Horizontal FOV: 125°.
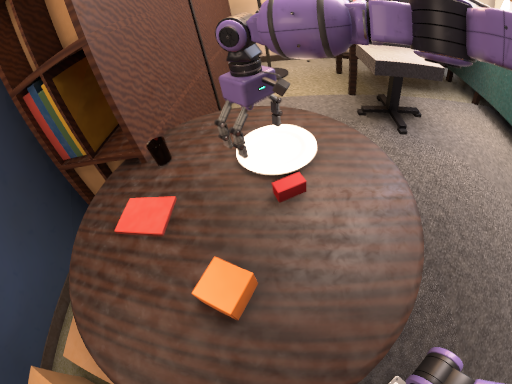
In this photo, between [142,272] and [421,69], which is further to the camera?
[421,69]

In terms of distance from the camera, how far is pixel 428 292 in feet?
2.390

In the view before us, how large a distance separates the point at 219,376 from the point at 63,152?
1.129 metres

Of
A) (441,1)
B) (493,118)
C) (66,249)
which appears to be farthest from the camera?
(493,118)

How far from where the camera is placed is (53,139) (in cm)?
79.1

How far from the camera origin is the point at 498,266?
0.669m

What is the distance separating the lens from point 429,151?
1247mm

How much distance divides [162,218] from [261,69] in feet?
1.491

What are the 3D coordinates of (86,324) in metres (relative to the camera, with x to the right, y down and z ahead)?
(-0.436, 0.340, 0.426)

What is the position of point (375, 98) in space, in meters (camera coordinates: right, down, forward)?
(1.044, -0.817, 1.762)

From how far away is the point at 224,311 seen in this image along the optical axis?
0.377m

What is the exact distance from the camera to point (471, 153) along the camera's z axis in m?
1.167

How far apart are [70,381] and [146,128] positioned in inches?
43.87

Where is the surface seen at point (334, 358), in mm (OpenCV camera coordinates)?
(142, 301, 334)

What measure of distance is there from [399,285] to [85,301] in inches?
30.26

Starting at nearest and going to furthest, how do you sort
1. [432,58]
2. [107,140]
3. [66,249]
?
1. [432,58]
2. [107,140]
3. [66,249]

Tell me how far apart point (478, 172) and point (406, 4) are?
1542 millimetres

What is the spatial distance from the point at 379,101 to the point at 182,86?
1585 mm

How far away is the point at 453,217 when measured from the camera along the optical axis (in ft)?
3.001

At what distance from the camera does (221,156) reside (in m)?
0.765

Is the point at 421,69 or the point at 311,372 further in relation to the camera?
the point at 421,69

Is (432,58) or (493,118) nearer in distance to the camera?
(432,58)

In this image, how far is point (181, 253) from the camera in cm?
54.1
